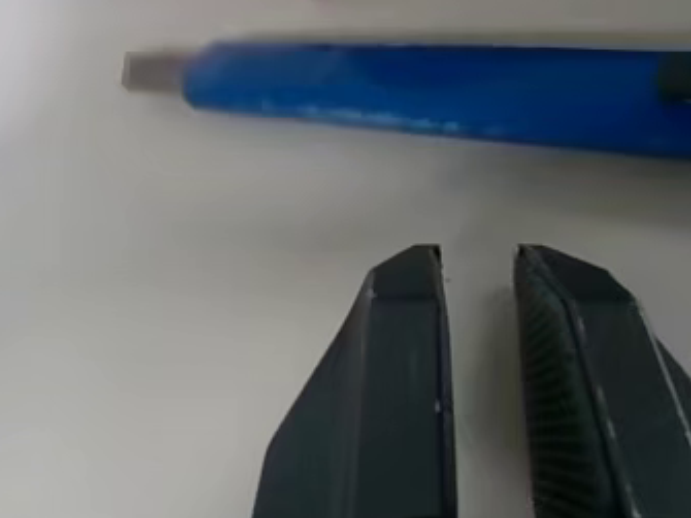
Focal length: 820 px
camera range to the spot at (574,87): 10.2 cm
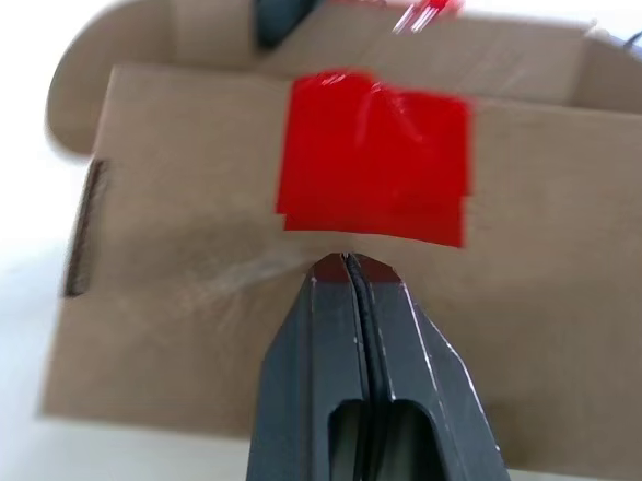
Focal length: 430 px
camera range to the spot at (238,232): 10.1 cm
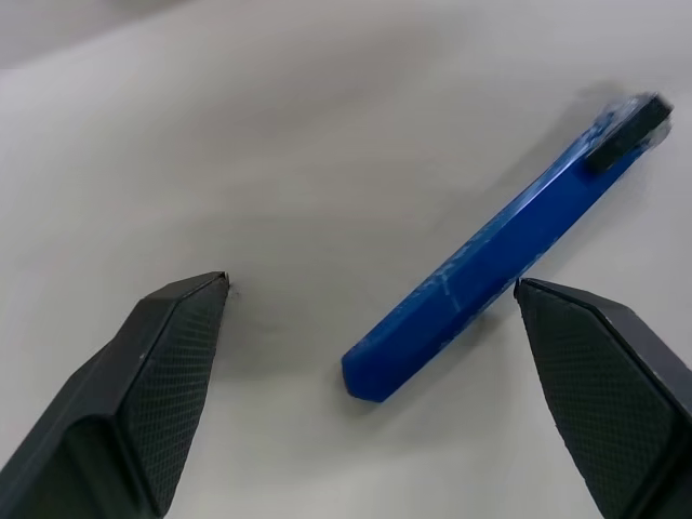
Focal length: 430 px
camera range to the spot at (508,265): 10.0 cm
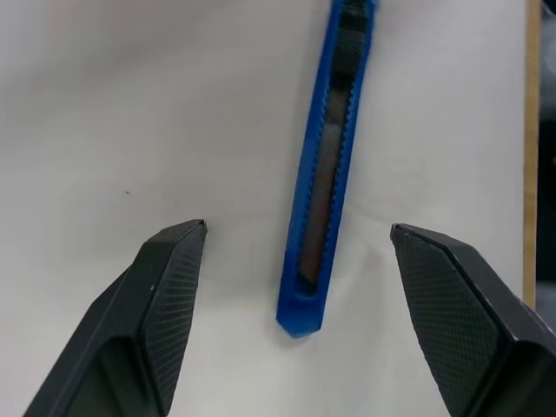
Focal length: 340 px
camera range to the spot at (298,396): 10.3 cm
